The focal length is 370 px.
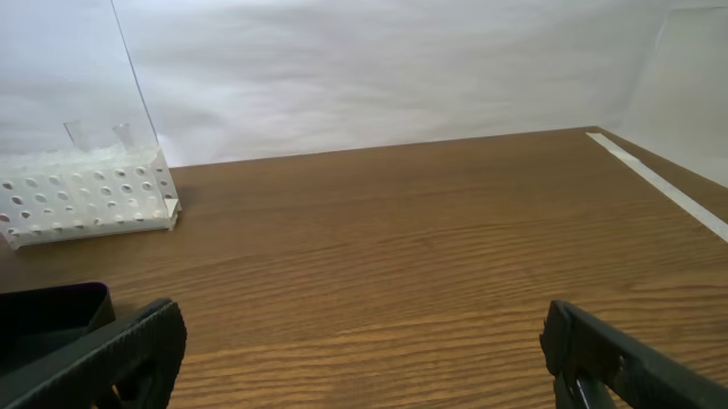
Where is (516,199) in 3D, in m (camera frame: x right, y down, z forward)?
(0.199, -0.012, 0.484)

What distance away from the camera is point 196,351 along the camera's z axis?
297mm

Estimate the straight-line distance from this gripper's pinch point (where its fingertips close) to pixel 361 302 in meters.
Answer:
0.246

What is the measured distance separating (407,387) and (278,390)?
9.3 centimetres

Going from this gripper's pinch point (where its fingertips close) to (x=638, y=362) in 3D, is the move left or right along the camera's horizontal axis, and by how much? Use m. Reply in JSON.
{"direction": "right", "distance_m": 0.048}

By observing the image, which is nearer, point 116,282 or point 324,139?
point 116,282

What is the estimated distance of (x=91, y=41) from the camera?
49.6 cm

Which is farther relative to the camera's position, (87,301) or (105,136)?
(105,136)

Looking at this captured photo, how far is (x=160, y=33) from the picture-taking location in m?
0.504

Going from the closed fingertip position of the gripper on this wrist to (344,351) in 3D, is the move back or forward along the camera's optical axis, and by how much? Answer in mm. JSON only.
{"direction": "forward", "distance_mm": 196}

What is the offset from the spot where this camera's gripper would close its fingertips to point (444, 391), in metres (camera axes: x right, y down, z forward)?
(0.056, 0.101, 0.164)

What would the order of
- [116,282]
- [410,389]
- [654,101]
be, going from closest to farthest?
[410,389] < [116,282] < [654,101]

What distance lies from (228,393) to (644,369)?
0.271 metres

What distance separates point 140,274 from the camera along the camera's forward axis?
381 millimetres

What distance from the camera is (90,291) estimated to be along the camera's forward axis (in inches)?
12.00

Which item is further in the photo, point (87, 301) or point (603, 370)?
point (87, 301)

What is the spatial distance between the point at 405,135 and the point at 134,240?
17.02 inches

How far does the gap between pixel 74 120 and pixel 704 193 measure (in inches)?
34.51

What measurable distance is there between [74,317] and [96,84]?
36.8 cm

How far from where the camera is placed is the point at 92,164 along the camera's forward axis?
0.407 metres

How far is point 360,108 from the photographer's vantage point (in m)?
0.605

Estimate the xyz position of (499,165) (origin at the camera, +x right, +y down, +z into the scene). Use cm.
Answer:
(20.9, -6.7, 57.1)

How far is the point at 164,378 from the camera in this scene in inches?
3.45

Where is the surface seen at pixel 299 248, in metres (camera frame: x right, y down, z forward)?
(-0.071, 0.044, 0.410)

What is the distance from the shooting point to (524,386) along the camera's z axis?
0.859 ft

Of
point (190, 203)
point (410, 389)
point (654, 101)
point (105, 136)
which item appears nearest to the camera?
point (410, 389)

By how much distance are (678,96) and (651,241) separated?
0.368 meters
